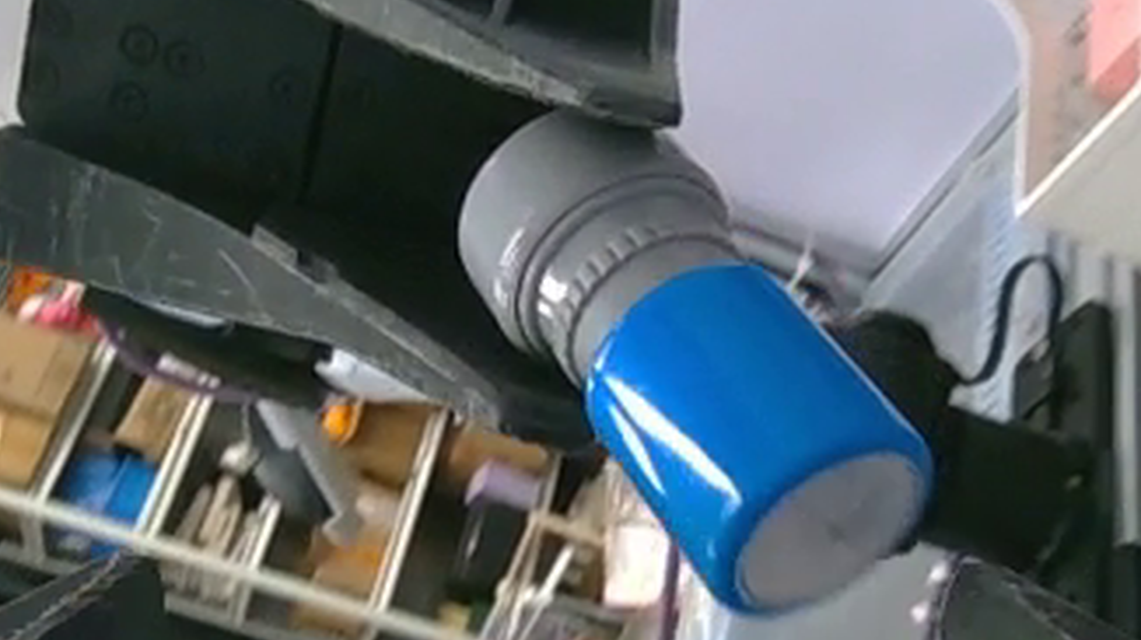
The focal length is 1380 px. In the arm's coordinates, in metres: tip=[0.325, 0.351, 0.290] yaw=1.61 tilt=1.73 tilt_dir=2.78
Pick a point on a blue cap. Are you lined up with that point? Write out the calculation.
Blue cap: pixel (701, 379)
Where the gripper would land if lowered vertically: right of the image
Error right in the image ~ 0.027 m (measured in the arm's xy plane; from this camera angle, the point appears left of the landing spot)
Error up in the image ~ 0.000 m
Image right, in the arm's axes = (cos(yaw), sin(yaw)) = (cos(1.61), sin(1.61)) = (-0.039, 0.999)
Image up, in the arm's axes = (-sin(yaw), cos(yaw)) = (-0.999, -0.039)
Move = error right * image right + error up * image up = 0.027 * (-0.039, 0.999) + 0.000 * (-0.999, -0.039) = (-0.001, 0.027) m
New position = tip + move = (0.325, 0.351) + (-0.001, 0.027) = (0.324, 0.378) m
Length of the move = sqrt((-0.001)**2 + 0.027**2) = 0.027 m
Lined up (within 0.02 m)? 0.027 >= 0.02, so no
